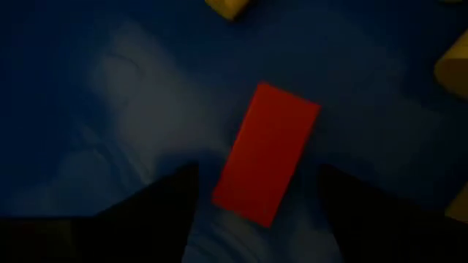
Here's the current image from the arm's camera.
Edge to edge, how wide is the red block near x=267, y=155?
[A] 1.0 inches
[B] 0.3 inches
[C] 0.5 inches
[D] 0.1 inches
A
What would the red block near x=267, y=155 measure tip to tip?
[A] 2.1 inches
[B] 3.1 inches
[C] 1.4 inches
[D] 4.5 inches
A
What depth would a depth sensor at the camera report for the red block near x=267, y=155?
[A] 13.9 inches
[B] 3.7 inches
[C] 7.2 inches
B
